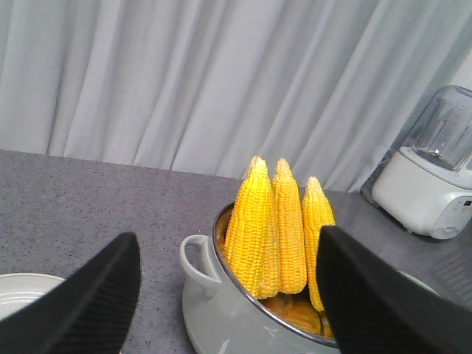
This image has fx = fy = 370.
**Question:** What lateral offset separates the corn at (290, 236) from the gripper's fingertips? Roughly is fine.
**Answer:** right by 90 millimetres

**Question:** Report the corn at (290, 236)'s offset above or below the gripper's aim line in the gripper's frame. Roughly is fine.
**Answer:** down by 199 millimetres

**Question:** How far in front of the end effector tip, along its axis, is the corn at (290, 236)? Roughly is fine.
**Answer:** around 316 millimetres

